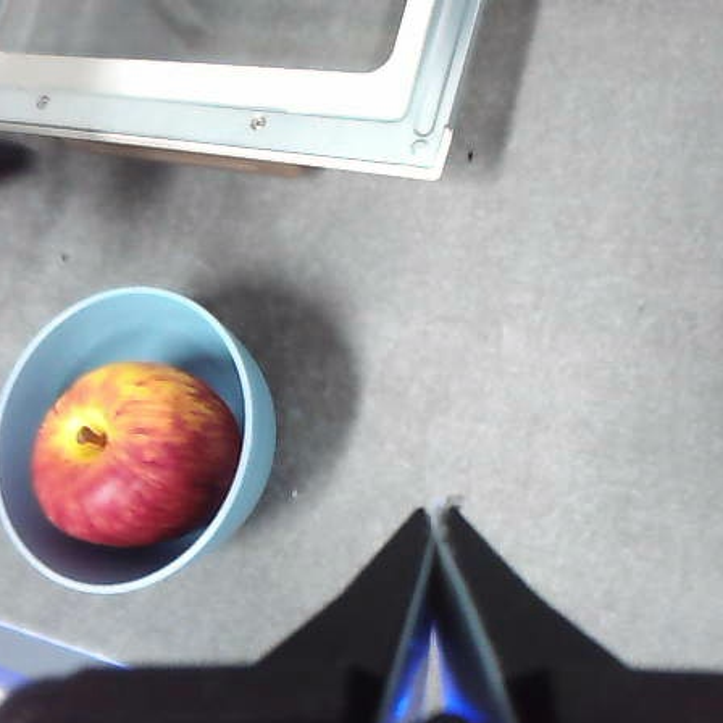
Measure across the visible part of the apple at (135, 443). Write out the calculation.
Physical size ≈ 7.3 cm
Endpoints: (135, 362), (135, 546)
Size in pixels = 546 - 362 = 184 px
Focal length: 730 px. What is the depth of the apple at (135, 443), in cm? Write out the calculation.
Distance = focal length * physical size / size in pixels = 730 * 7.3 / 184 = 29.0 cm
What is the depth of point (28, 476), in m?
0.31
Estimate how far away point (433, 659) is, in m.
0.27
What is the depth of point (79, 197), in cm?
39.5
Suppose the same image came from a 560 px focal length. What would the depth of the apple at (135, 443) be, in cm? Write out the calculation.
Distance = focal length * physical size / size in pixels = 560 * 7.3 / 184 = 22.2 cm
